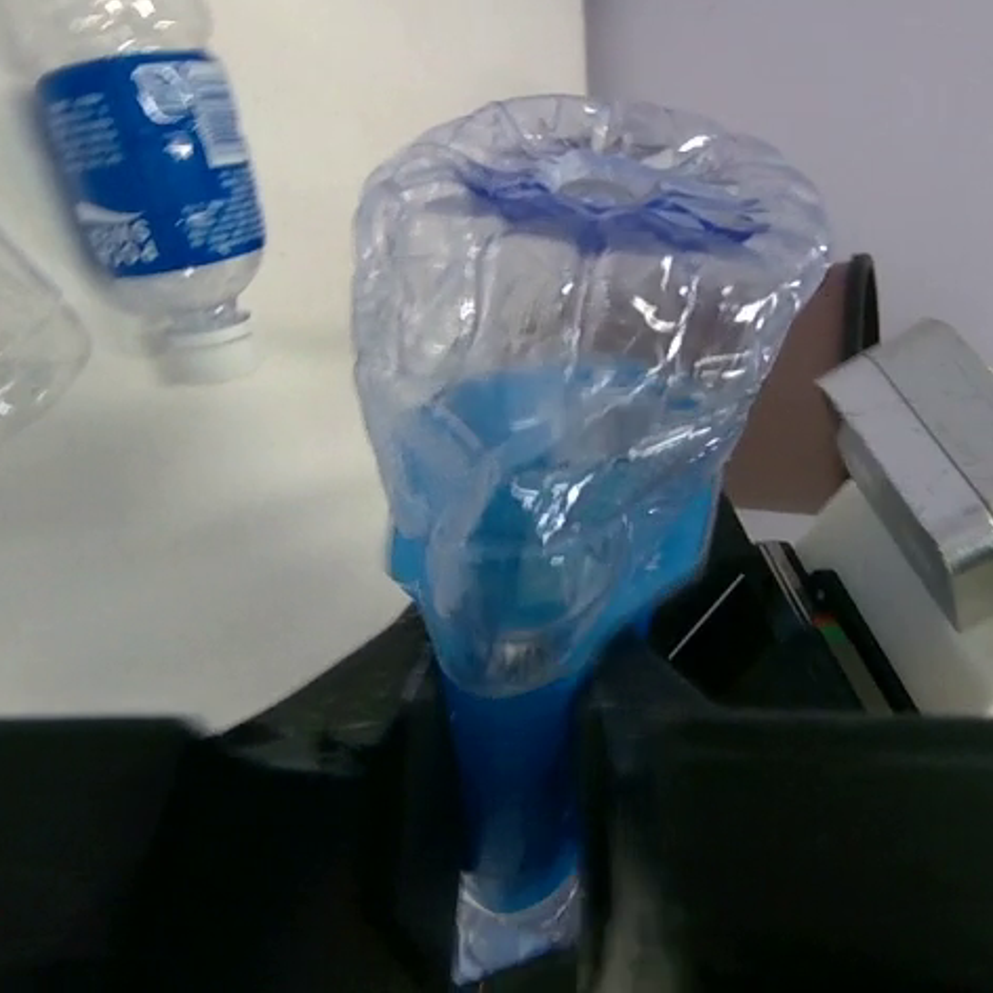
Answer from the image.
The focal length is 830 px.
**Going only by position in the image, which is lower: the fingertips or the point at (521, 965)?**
the point at (521, 965)

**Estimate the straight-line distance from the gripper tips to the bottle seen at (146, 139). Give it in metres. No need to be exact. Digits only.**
0.23

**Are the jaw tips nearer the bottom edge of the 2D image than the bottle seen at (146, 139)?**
yes

